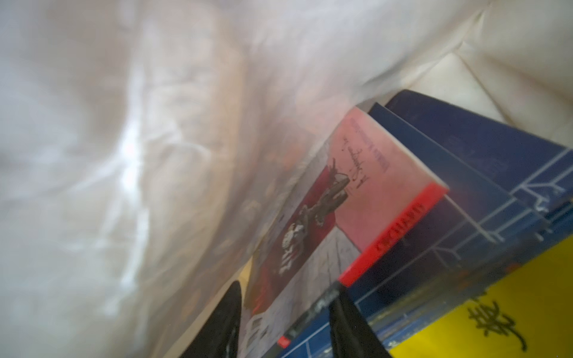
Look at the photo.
Of the surface at (235, 278) and the surface at (193, 345), the one with the larger depth is the surface at (235, 278).
The distance from the camera to the surface at (227, 299) is 7.8 cm.
Relative to the camera, the surface at (237, 293) sits at a depth of 8.5 cm.
From where the picture was taken, the surface at (341, 284) is about 9.4 cm away.
